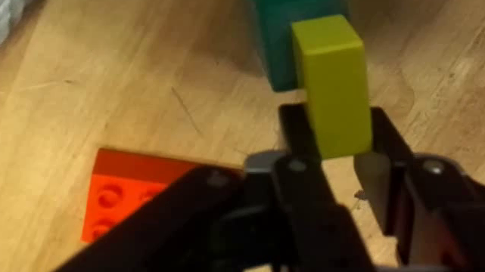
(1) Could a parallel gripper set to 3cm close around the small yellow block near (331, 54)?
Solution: Yes
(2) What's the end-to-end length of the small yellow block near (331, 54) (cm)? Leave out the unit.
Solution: 3.9
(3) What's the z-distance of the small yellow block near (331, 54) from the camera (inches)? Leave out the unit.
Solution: 5.8
